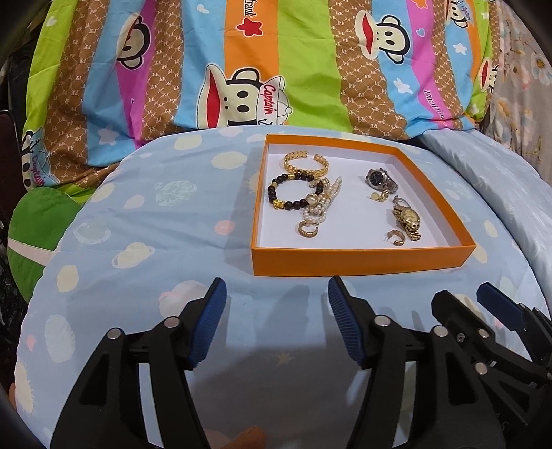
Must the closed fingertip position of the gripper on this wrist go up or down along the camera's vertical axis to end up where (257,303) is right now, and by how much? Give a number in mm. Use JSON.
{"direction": "down", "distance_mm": 20}

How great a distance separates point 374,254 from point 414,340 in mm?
81

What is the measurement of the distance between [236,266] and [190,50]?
0.52m

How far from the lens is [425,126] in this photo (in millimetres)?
399

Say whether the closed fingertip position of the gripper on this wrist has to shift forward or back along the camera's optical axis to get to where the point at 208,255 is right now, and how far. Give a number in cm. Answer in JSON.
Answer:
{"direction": "forward", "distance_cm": 3.8}

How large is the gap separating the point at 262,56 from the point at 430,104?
0.51 m

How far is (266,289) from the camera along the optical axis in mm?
148

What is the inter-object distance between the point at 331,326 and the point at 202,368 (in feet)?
0.29

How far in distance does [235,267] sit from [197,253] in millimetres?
37

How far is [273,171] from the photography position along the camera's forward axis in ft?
0.86

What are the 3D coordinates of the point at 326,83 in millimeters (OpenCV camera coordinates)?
(120, -334, 416)

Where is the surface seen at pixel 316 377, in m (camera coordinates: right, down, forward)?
(0.025, 0.092, 0.102)

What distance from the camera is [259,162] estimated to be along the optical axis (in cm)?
28.1

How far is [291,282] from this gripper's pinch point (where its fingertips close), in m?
0.03

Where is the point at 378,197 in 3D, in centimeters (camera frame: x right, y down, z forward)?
(11.9, -3.1, 22.4)

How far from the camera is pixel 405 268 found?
0.15 meters

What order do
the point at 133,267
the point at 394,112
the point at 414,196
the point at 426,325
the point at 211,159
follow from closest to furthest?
the point at 426,325, the point at 133,267, the point at 414,196, the point at 211,159, the point at 394,112

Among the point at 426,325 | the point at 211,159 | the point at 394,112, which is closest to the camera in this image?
the point at 426,325

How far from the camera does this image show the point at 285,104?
440 millimetres

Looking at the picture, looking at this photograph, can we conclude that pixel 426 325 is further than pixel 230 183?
No

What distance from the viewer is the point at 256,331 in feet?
0.41

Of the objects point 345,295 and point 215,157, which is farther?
point 215,157

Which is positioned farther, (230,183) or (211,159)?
(211,159)

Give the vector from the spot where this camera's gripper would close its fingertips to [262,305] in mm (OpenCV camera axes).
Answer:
(-9, 21, 8)

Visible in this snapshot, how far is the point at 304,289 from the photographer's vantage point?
0.15 meters

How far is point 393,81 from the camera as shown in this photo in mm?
426
